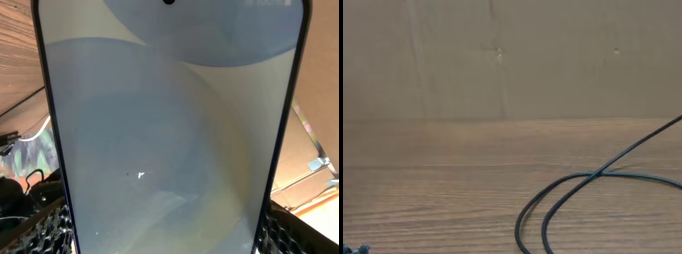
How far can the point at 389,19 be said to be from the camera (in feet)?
2.095

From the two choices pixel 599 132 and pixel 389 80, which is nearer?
pixel 599 132

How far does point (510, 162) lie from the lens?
52.5 cm

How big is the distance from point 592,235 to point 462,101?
1.244ft

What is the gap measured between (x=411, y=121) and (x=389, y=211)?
28.4 centimetres

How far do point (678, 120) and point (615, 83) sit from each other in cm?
11.7

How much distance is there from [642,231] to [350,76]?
1.911 ft

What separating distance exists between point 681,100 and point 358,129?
580 mm

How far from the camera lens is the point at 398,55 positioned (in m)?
0.662

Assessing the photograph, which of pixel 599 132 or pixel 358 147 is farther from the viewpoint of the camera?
pixel 358 147

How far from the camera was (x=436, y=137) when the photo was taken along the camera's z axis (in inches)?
25.05

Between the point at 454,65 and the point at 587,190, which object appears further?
the point at 454,65

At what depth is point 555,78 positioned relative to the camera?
2.004ft

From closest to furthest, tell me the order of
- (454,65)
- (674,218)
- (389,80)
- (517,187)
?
(674,218), (517,187), (454,65), (389,80)

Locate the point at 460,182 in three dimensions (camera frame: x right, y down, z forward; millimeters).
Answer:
(-68, 75, 496)

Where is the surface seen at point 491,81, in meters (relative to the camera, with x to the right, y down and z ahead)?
(-0.035, -0.079, 0.640)

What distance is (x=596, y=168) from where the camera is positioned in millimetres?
479

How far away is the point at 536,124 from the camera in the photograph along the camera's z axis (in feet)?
2.084

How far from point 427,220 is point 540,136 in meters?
0.230

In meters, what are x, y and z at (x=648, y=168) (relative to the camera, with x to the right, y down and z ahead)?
(0.177, 0.054, 0.461)

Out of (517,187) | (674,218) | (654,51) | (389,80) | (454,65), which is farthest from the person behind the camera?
(389,80)

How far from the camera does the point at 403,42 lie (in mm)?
649

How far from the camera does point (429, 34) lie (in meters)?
0.632
